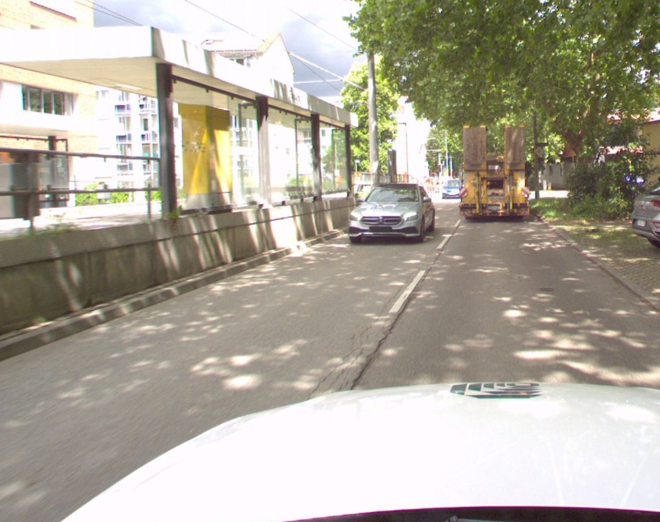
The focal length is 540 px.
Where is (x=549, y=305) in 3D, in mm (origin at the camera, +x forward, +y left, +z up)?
(6420, -2692, -596)

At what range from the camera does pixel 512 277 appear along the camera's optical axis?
8.38 metres

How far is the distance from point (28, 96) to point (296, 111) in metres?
20.0

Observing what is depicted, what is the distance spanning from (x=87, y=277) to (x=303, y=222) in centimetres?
737

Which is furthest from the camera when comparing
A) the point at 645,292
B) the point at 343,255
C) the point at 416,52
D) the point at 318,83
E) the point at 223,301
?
the point at 318,83

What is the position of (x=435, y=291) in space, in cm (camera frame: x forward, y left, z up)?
(773, -151, -45)

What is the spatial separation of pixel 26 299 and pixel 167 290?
199 centimetres

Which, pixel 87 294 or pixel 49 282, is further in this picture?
pixel 87 294

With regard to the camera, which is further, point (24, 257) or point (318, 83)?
point (318, 83)

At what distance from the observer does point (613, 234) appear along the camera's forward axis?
12.8 meters

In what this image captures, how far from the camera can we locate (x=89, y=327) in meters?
6.90

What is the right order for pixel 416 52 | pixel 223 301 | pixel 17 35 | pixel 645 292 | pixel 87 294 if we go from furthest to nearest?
1. pixel 416 52
2. pixel 17 35
3. pixel 223 301
4. pixel 87 294
5. pixel 645 292

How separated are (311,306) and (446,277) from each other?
8.24 feet

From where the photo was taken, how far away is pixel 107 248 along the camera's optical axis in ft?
25.3

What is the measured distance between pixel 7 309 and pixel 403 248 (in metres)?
7.96

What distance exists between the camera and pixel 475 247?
40.4ft

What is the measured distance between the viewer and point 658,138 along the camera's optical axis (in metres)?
24.7

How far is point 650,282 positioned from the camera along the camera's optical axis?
712 cm

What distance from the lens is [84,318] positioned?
6.95 metres

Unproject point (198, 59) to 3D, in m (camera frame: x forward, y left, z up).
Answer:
(9.39, 2.04, 3.24)

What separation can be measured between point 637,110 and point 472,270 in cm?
2324

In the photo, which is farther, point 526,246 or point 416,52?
point 526,246

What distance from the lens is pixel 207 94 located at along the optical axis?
10.2 metres
